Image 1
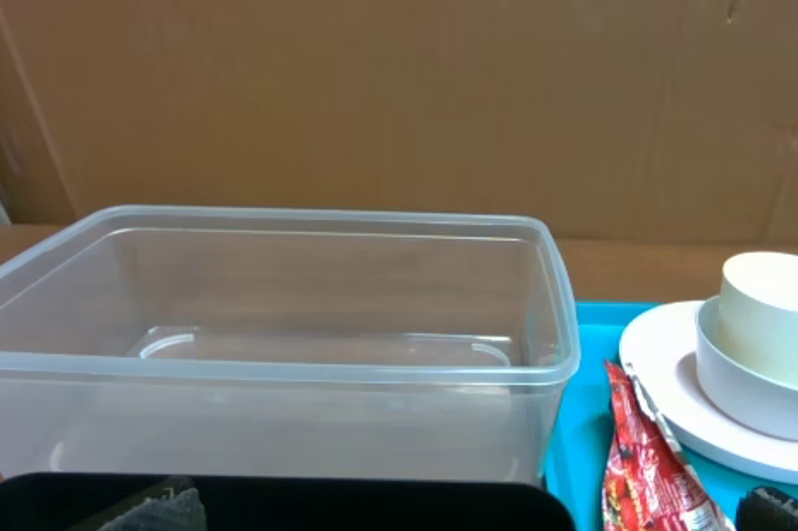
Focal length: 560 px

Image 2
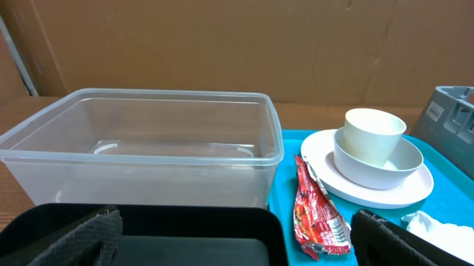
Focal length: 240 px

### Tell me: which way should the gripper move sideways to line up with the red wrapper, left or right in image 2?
Right

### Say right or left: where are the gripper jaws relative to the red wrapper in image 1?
Left

